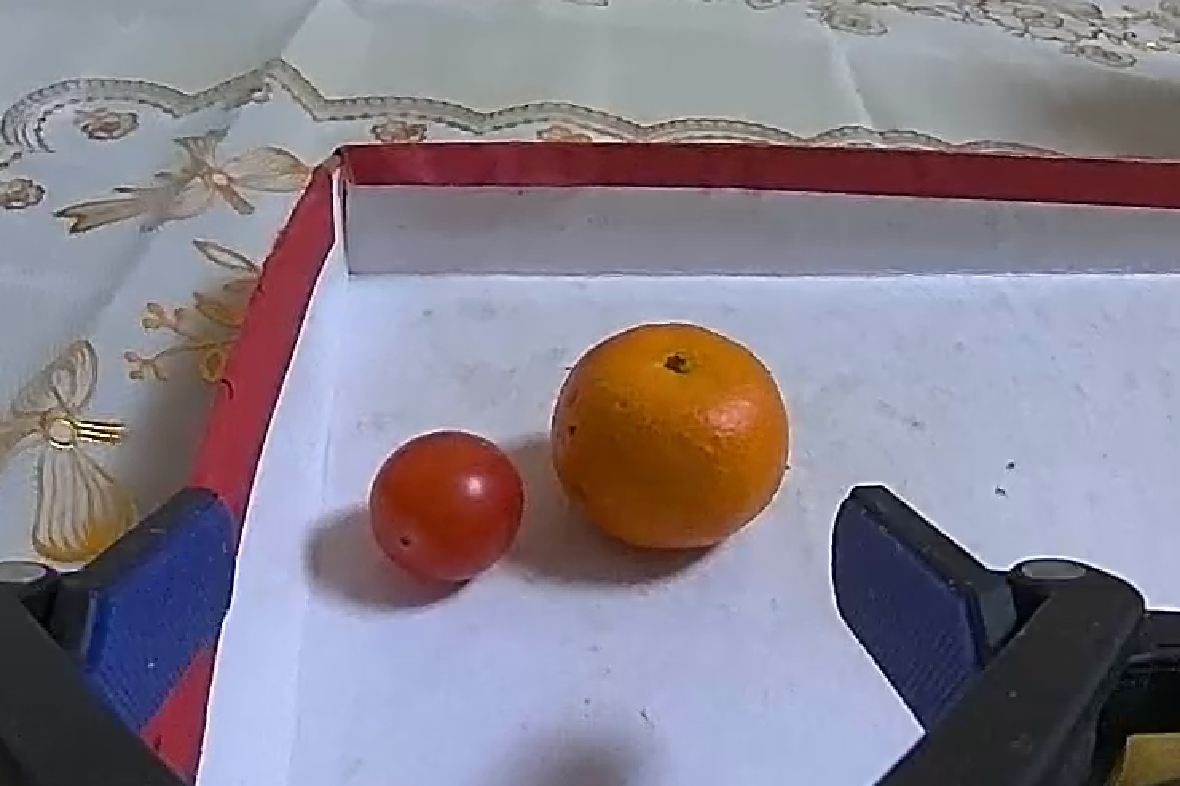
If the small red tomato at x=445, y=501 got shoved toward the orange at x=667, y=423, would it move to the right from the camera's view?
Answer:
yes
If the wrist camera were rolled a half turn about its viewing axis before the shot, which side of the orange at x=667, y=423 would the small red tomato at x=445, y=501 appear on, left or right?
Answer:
right
